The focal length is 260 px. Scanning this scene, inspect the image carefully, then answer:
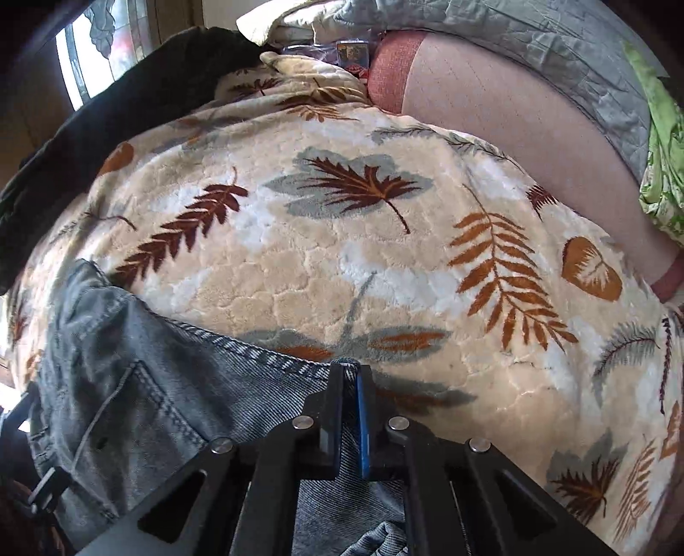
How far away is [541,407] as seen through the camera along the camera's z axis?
0.138 meters

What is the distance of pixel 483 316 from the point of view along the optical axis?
0.606 feet

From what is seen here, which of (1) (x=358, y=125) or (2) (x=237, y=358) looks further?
(1) (x=358, y=125)

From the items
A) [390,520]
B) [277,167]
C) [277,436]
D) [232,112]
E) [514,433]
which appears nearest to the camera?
[277,436]

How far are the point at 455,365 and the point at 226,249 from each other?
19.6 centimetres

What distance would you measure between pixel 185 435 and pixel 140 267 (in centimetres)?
16.5

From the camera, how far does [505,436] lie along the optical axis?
140mm

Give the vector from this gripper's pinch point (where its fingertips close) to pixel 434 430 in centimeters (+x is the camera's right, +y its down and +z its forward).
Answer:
(5.5, 4.7, 1.8)

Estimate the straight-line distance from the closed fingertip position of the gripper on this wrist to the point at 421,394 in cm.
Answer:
6.1

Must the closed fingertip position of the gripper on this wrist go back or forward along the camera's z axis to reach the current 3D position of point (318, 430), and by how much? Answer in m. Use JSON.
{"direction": "back", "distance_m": 0.054}

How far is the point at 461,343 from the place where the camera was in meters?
0.176

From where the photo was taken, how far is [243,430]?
111 millimetres

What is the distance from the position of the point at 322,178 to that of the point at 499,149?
0.310 meters

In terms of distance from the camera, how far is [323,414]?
0.085 m

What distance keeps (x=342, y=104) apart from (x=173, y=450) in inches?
18.91

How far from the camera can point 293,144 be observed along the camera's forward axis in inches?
10.87

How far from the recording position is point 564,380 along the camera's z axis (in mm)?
140

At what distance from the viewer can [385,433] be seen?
0.074 metres

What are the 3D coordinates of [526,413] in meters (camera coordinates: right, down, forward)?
(0.128, 0.079, 0.142)

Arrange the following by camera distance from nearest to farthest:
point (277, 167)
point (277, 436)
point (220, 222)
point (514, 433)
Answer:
1. point (277, 436)
2. point (514, 433)
3. point (220, 222)
4. point (277, 167)

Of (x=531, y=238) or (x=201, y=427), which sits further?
(x=531, y=238)

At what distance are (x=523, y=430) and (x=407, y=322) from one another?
0.395 feet

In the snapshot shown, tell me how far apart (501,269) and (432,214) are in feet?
0.271

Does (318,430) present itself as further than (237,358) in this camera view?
No

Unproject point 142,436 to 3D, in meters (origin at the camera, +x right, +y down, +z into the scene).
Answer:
(-0.107, 0.071, 0.094)

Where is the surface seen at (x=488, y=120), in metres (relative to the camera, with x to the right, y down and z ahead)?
(0.228, -0.289, 0.302)

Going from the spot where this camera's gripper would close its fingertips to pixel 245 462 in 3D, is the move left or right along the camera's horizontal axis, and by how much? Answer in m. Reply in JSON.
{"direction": "left", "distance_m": 0.031}
